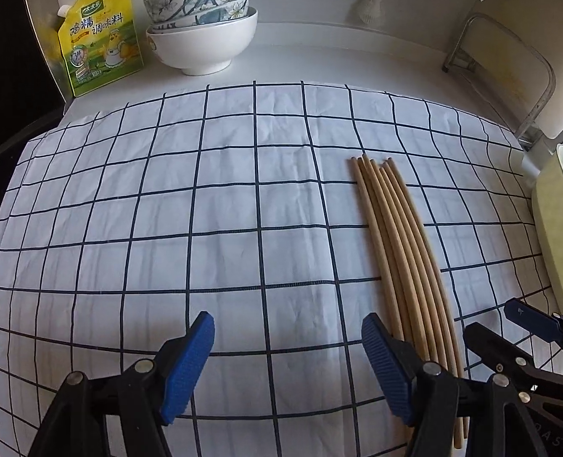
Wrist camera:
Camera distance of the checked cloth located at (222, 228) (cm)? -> 16.8 cm
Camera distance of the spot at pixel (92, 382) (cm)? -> 6.2 cm
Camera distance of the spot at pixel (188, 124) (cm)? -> 21.2 cm
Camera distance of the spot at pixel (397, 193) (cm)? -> 19.0 cm
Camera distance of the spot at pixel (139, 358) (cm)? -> 12.4 cm
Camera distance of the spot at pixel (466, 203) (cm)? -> 19.6 cm
